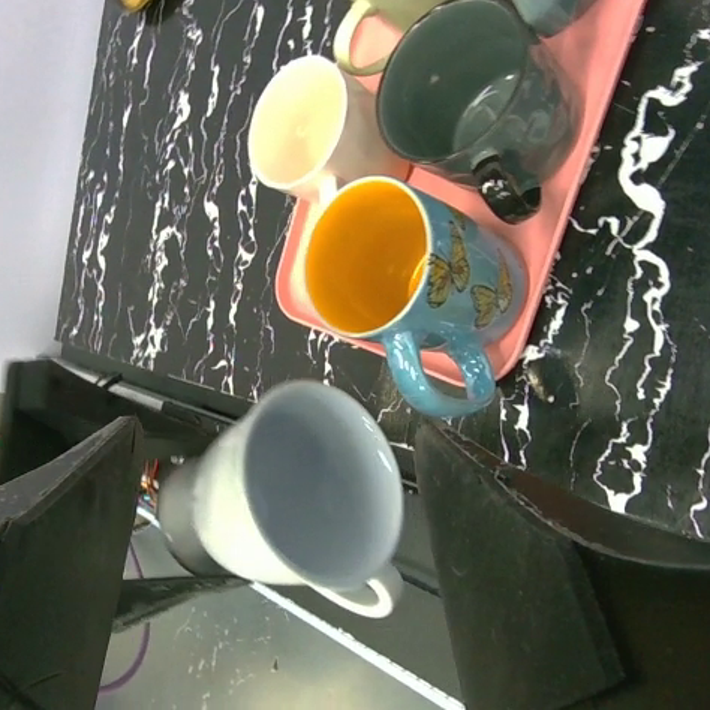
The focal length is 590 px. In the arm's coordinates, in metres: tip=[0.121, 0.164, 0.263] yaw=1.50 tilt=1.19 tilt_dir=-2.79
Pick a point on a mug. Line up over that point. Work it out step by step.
Mug: pixel (403, 271)
Where the gripper would land: (608, 432)
Offset right in the picture ≈ -0.109 m
Offset up in the picture ≈ 0.109 m
Picture right, in the arm's axes = (cos(yaw), sin(yaw)) = (cos(1.50), sin(1.50)) = (0.071, 0.997)
Picture up, in the arm's axes = (-sin(yaw), cos(yaw)) = (-0.997, 0.071)
Move = offset right × picture right + offset up × picture up = -0.109 × (0.071, 0.997) + 0.109 × (-0.997, 0.071) = (-0.116, -0.101) m
New position = tip + move = (0.121, 0.164) + (-0.116, -0.101) = (0.005, 0.063) m
Distance to move = √((-0.116)² + (-0.101)²) = 0.154 m
Already lined up (within 0.02 m)? 0.154 ≥ 0.02, so no
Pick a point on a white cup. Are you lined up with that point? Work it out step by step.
White cup: pixel (297, 489)
Where the gripper would land: (608, 432)
Offset right in the picture ≈ -0.066 m
Offset up in the picture ≈ -0.022 m
Picture right, in the arm's axes = (cos(yaw), sin(yaw)) = (cos(1.50), sin(1.50)) = (0.071, 0.997)
Picture up, in the arm's axes = (-sin(yaw), cos(yaw)) = (-0.997, 0.071)
Move = offset right × picture right + offset up × picture up = -0.066 × (0.071, 0.997) + (-0.022) × (-0.997, 0.071) = (0.017, -0.067) m
New position = tip + move = (0.121, 0.164) + (0.017, -0.067) = (0.138, 0.097) m
Distance to move = √(0.017² + (-0.067)²) = 0.069 m
Lined up (within 0.02 m)? 0.069 ≥ 0.02, so no
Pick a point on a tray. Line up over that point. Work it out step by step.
Tray: pixel (589, 50)
Where the gripper would land: (608, 432)
Offset right in the picture ≈ 0.009 m (measured parallel to the ground, though from here the point appears left of the landing spot)
Offset up in the picture ≈ 0.224 m
Picture right, in the arm's axes = (cos(yaw), sin(yaw)) = (cos(1.50), sin(1.50)) = (0.071, 0.997)
Picture up, in the arm's axes = (-sin(yaw), cos(yaw)) = (-0.997, 0.071)
Move = offset right × picture right + offset up × picture up = 0.009 × (0.071, 0.997) + 0.224 × (-0.997, 0.071) = (-0.223, 0.025) m
New position = tip + move = (0.121, 0.164) + (-0.223, 0.025) = (-0.102, 0.189) m
Distance to move = √((-0.223)² + 0.025²) = 0.224 m
Already lined up (within 0.02 m)? 0.224 ≥ 0.02, so no
